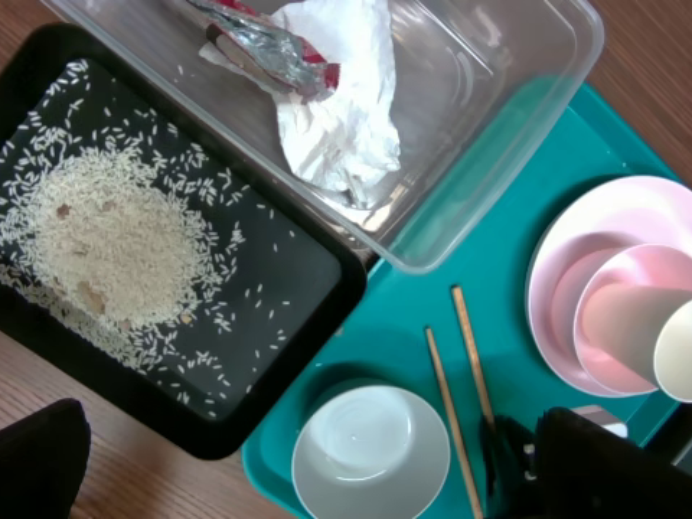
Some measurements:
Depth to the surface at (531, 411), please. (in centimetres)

42.2cm

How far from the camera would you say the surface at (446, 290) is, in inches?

15.3in

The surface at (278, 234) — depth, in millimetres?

355mm

